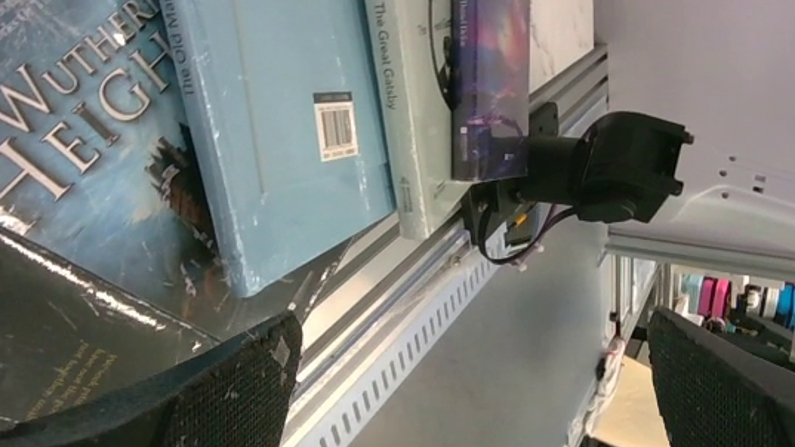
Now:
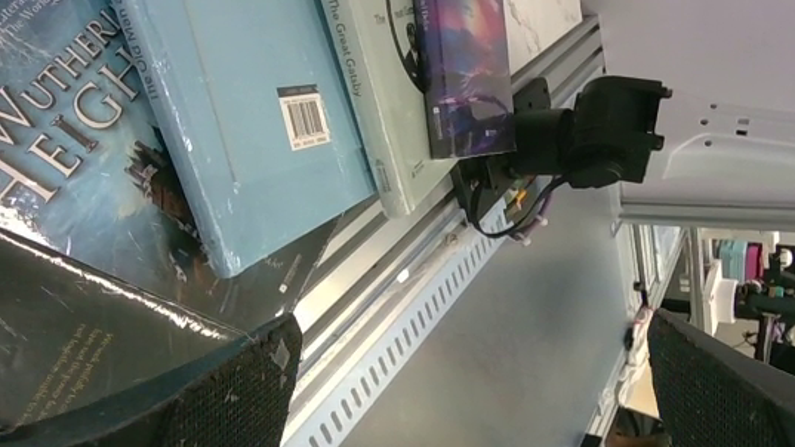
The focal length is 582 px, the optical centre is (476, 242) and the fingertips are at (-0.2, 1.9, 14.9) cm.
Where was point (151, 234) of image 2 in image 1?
[165, 242]
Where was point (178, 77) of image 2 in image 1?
[216, 73]
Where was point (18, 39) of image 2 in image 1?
[47, 12]
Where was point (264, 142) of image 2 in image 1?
[295, 151]
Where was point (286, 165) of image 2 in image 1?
[314, 177]
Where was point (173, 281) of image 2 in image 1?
[182, 295]
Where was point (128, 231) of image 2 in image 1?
[140, 237]
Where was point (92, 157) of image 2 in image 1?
[112, 152]
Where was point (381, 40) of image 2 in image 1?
[420, 52]
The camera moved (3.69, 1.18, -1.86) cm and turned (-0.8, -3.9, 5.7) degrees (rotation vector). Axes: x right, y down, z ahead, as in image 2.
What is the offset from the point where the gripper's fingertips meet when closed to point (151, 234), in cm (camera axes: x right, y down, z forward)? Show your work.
Match in image 1: (165, 242)
Lens distortion: small
With the camera's turn undone = (165, 242) rotated by (0.8, 3.9, -5.7) degrees = (215, 262)
Disparity in x = 215 - 151 = 64 px
Pixels from centre = 215 - 476 = -261 px
Depth = (focal length * move right - pixels from centre * move ahead) / disparity = (582 * 3.69 - (-261) * (-1.86)) / 64 = (2147.58 - 485.46) / 64 = 1662.12 / 64 = 26.0 cm
Right of the camera = (x - centre x) * depth / focal length = (151 - 476) * 26.0 / 582 = -14.5 cm
Down from the camera = (y - centre y) * depth / focal length = (234 - 242) * 26.0 / 582 = -0.4 cm
Offset = (right, down, depth) - fingertips = (-14.5, -0.4, 26.0) - (-0.2, 1.9, 14.9) = (-14.3, -2.3, 11.1) cm
Would closing now pinch that exact spot? no
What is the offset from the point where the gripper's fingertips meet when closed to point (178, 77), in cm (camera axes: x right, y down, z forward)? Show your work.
Match in image 1: (216, 73)
Lens distortion: small
With the camera's turn undone = (216, 73) rotated by (0.8, 3.9, -5.7) degrees = (246, 93)
Disparity in x = 246 - 178 = 68 px
Pixels from centre = 246 - 476 = -230 px
Depth = (focal length * move right - pixels from centre * move ahead) / disparity = (582 * 3.69 - (-230) * (-1.86)) / 68 = (2147.58 - 427.8) / 68 = 1719.78 / 68 = 25.3 cm
Right of the camera: about -13.1 cm
Down from the camera: about -7.3 cm
Offset = (right, down, depth) - fingertips = (-13.1, -7.3, 25.3) - (-0.2, 1.9, 14.9) = (-12.9, -9.2, 10.4) cm
Would closing now pinch that exact spot? no
